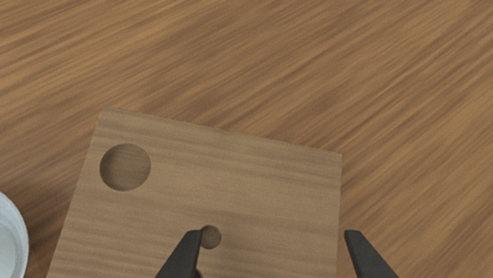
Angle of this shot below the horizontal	68°
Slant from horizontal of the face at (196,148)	0°
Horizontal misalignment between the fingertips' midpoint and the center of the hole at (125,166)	7.1cm
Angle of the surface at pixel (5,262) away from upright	90°
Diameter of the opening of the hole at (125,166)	2.3cm
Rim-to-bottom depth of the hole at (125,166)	0.6cm
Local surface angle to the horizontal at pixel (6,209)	64°
